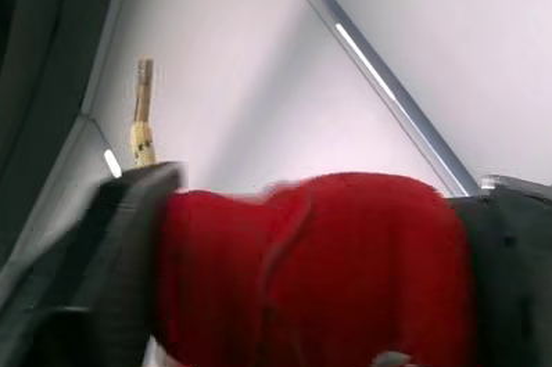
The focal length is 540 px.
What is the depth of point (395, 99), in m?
1.11
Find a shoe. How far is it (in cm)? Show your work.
Location: (314, 288)
Edge pixels: (156, 314), (471, 292)
Apparent size = √((471 − 156)² + (314 − 292)²) = 316 px
Actual size ≈ 4.9 cm
Distance = focal length × actual size / apparent size = 540 × 4.9 / 316 = 8.4 cm
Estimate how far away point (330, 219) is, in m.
0.08
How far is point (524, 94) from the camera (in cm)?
93.1
